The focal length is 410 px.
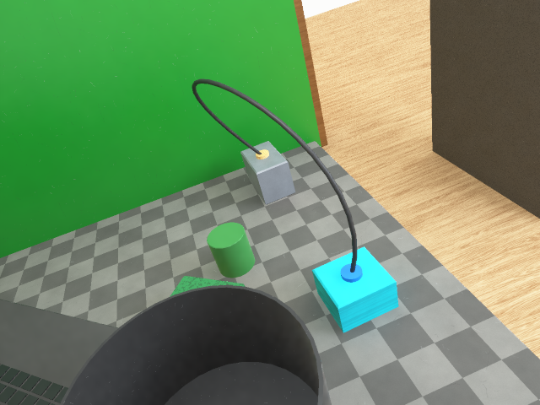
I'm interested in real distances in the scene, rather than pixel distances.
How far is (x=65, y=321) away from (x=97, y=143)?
11.45 inches

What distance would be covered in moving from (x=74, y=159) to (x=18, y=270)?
0.205 m

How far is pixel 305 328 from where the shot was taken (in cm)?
31.0

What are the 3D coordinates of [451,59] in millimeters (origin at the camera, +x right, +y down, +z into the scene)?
(665, -523, 1496)

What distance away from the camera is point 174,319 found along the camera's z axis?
0.383m

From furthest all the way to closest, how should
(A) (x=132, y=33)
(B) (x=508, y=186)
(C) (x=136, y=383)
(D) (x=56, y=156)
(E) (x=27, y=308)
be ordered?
(B) (x=508, y=186) → (D) (x=56, y=156) → (A) (x=132, y=33) → (E) (x=27, y=308) → (C) (x=136, y=383)

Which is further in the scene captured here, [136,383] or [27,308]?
[27,308]

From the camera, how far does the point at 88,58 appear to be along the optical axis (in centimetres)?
61.0

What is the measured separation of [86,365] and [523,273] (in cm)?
126.7

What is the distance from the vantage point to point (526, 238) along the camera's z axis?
132.2 cm

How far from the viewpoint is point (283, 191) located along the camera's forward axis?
655 millimetres

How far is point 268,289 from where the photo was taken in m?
0.509

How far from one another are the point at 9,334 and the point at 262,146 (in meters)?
0.452

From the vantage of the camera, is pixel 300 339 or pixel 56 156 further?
pixel 56 156

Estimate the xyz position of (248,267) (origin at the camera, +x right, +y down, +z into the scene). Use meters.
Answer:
(-0.028, 0.085, 0.540)

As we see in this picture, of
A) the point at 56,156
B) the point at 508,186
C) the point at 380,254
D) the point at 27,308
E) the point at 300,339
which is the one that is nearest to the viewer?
the point at 300,339

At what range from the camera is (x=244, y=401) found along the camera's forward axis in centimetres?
39.4

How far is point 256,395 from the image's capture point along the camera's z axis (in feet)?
1.299

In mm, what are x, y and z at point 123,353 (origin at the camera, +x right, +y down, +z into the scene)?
(-130, 134, 363)

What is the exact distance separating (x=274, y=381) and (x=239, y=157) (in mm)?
450

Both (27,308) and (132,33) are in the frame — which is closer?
(27,308)

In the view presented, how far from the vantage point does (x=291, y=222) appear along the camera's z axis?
60.6 cm

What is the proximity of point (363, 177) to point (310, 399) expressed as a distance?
1.515 m
